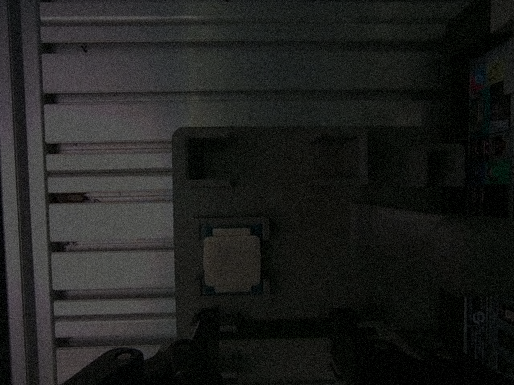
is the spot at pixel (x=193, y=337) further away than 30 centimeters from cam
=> No
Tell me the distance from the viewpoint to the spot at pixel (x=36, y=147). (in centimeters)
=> 25.1
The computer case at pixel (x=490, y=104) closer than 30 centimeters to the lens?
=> Yes
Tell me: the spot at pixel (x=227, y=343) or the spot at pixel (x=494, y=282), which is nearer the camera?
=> spot at pixel (x=494, y=282)
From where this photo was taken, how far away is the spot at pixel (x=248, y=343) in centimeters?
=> 25.7
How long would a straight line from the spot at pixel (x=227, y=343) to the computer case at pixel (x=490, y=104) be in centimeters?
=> 26.6
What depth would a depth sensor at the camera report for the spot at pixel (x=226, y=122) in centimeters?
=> 25.5
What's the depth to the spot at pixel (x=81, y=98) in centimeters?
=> 25.2
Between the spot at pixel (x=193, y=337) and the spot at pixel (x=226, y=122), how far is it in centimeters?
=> 17.9
